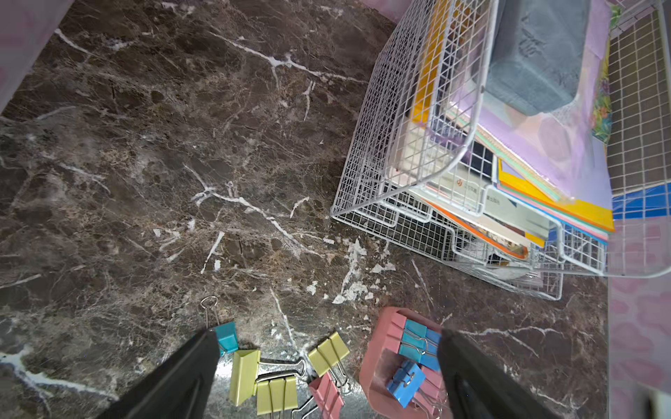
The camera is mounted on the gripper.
Robot self-check: advance 0.25 m in gripper direction; still short of the storage box at pixel (376, 348)? (Y/N) Answer: N
Does the storage box at pixel (376, 348) lie left or right of the jaws? Answer: right
